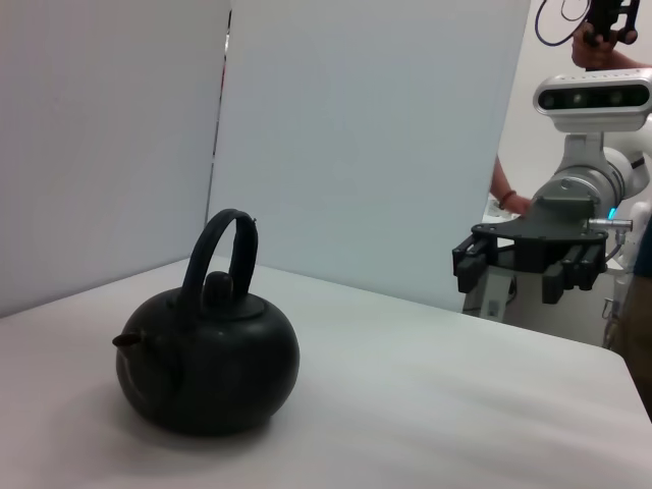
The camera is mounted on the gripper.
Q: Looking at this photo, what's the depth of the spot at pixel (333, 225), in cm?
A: 86.4 centimetres
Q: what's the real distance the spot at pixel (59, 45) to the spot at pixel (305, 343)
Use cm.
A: 36.6 centimetres
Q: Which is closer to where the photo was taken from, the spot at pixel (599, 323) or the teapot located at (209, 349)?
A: the teapot located at (209, 349)
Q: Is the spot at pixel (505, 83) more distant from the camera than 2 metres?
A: nope
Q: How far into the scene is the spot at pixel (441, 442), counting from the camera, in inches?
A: 18.7 inches
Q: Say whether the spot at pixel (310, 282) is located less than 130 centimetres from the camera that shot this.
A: yep
